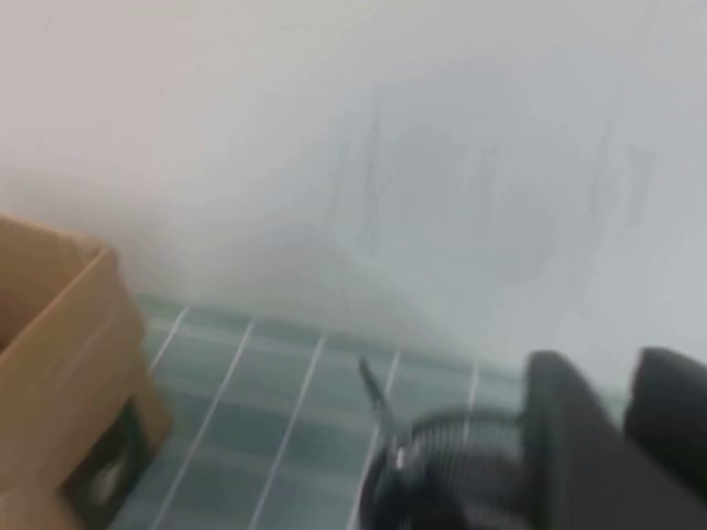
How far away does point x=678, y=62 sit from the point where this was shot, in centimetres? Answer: 27.6
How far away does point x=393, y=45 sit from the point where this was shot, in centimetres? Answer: 30.4
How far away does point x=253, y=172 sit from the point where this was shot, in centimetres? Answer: 38.5
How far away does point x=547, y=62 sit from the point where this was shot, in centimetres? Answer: 29.1
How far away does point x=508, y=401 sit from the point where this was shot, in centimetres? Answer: 40.2
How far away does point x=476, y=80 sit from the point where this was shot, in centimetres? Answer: 30.3
